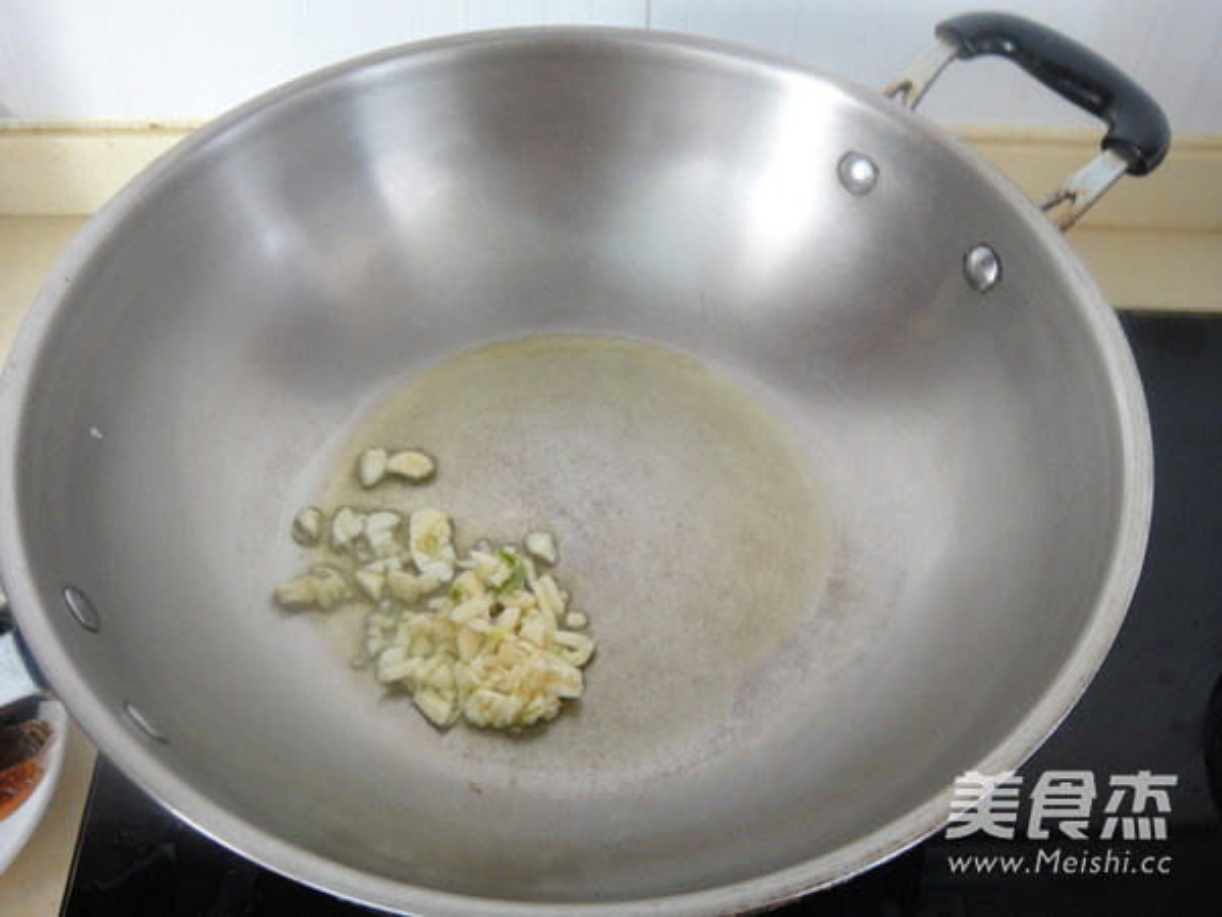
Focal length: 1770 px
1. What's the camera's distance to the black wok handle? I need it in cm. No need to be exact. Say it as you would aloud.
Sixty-six centimetres.
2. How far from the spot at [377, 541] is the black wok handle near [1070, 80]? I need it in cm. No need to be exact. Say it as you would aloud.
Thirty-two centimetres.
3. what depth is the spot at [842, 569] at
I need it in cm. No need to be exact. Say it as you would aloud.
Sixty-nine centimetres.
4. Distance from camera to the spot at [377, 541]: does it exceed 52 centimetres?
Yes.
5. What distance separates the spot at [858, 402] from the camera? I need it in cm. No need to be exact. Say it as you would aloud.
Seventy-two centimetres.
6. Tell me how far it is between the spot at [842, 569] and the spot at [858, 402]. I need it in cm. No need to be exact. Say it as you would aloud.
Eight centimetres.
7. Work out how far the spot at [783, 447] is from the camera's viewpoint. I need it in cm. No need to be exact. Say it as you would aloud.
Seventy-three centimetres.
